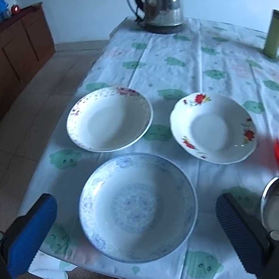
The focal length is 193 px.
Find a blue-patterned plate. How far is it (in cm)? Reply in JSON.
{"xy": [138, 206], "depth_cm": 29.3}
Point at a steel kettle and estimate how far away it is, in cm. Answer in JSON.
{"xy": [162, 3], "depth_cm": 56.8}
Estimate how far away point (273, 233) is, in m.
0.064
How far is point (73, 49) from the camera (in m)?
2.271
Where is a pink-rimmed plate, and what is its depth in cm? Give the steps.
Pixel: (109, 118)
Edges: (67, 132), (152, 106)
Size in pixels = sqrt((152 - 67)**2 + (132 - 106)**2) = 89 px
Actual size ~ 17.7 cm
Depth = focal length * actual size / size in pixels = 193 * 17.7 / 89 = 38.4 cm
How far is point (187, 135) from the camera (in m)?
0.358
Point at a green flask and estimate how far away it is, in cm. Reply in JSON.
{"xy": [274, 34], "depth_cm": 46.7}
